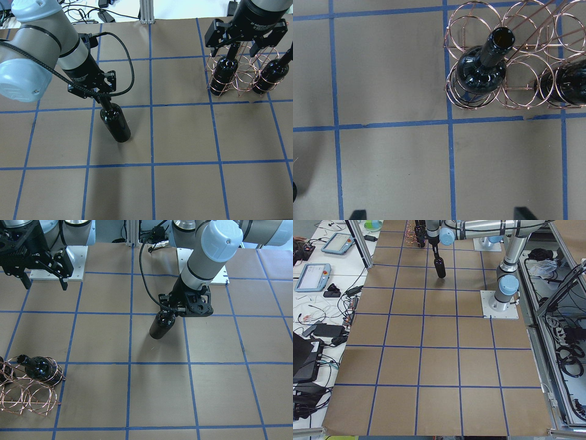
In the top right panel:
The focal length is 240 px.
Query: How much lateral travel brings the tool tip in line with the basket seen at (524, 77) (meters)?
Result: 0.204 m to the right
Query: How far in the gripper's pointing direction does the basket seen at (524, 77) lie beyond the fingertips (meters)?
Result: approx. 0.356 m
